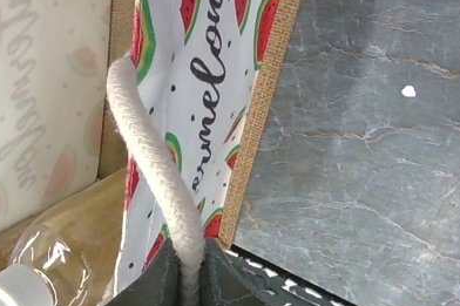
Input: Verify: TCP axis passes within 5 centimetres of the white cap seen at <17, 300>. Write 1 for yes and 0 for no.
Output: 0
Input: How far does the white cap seen at <17, 300> lie from the point of view of this shot? Write numbers in words.
Output: twenty-one centimetres
